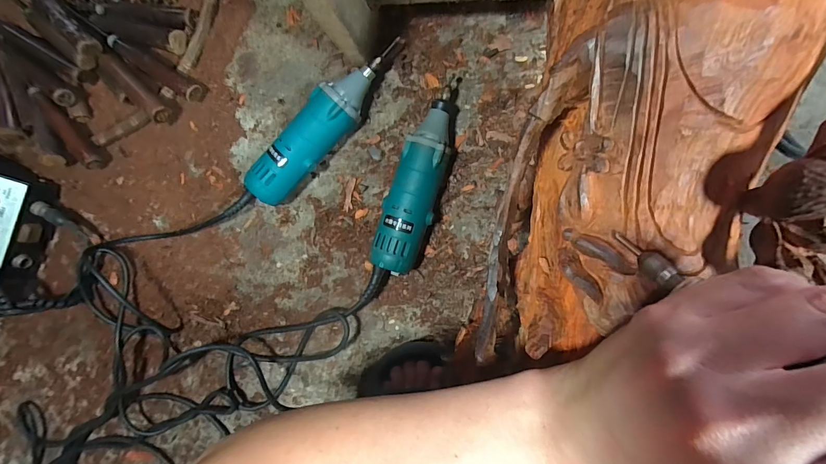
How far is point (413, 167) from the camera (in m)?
0.405
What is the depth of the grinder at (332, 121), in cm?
44.2
